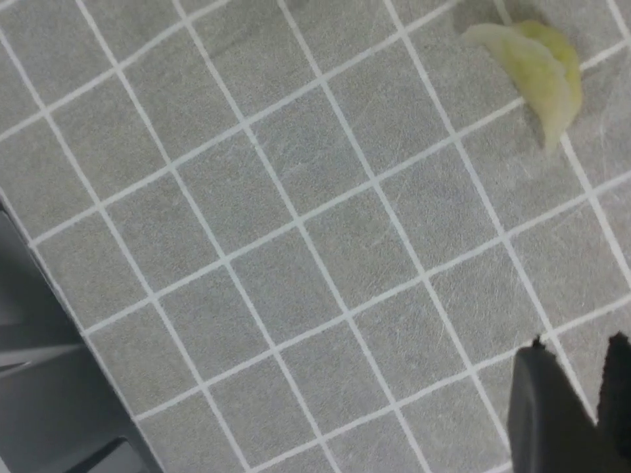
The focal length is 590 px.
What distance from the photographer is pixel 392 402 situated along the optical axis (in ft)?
0.910

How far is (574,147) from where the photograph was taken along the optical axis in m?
0.251

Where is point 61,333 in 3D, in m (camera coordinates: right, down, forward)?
(-0.201, 0.077, 0.483)

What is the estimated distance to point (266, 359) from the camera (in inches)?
11.15

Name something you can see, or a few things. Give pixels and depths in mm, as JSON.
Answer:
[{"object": "cloth", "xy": [545, 72], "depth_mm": 225}]

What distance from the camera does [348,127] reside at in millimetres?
261

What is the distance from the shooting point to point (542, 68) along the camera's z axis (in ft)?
0.740

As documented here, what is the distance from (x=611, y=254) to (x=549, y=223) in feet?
0.100

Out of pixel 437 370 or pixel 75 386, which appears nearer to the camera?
pixel 437 370

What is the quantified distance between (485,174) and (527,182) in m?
0.018

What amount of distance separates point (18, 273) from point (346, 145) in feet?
1.067

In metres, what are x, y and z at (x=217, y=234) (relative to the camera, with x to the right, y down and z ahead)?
(-0.045, -0.001, 0.276)

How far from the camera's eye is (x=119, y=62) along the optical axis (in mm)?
270

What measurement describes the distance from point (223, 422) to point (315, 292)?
0.263 ft

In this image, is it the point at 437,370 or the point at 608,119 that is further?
the point at 437,370

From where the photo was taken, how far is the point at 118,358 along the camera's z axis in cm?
29.2

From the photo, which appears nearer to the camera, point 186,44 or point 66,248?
point 186,44

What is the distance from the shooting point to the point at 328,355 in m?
0.278
